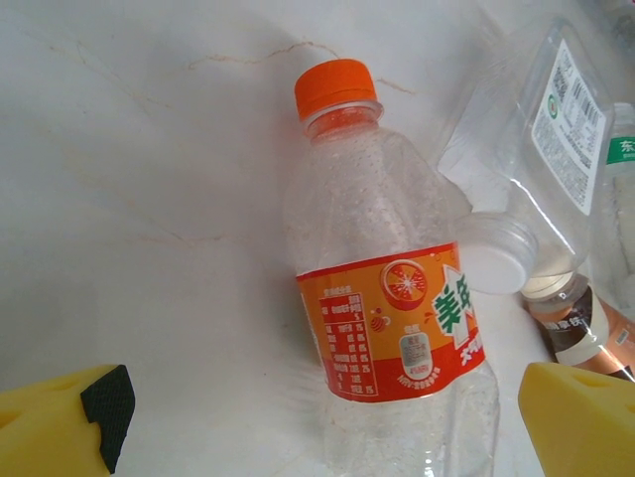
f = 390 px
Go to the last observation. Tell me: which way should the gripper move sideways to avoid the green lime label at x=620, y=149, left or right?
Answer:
left
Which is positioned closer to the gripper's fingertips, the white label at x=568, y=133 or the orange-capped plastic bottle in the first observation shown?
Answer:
the orange-capped plastic bottle
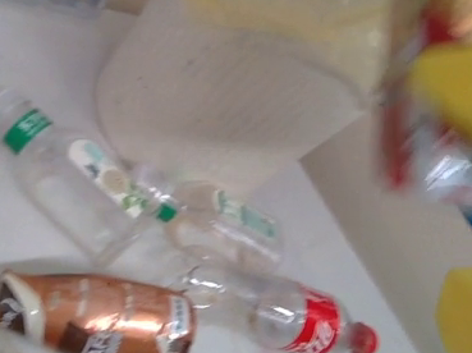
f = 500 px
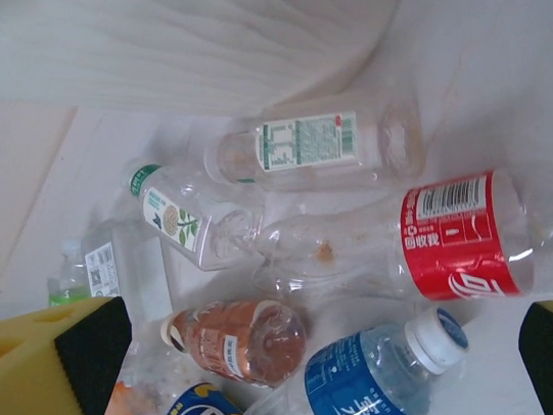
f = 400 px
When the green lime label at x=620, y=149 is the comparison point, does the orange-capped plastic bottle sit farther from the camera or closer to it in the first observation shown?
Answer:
closer
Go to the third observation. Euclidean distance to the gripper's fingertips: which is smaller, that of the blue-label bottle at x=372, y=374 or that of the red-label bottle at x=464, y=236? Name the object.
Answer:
the red-label bottle
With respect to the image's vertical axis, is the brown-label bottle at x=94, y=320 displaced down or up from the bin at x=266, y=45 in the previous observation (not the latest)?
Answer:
down
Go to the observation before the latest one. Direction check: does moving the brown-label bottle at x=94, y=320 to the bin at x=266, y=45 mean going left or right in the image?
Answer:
right
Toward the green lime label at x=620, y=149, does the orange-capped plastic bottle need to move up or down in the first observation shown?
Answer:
up
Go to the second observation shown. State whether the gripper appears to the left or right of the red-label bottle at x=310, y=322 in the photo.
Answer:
left
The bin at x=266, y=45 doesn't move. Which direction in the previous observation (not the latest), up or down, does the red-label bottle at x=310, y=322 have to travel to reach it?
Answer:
up
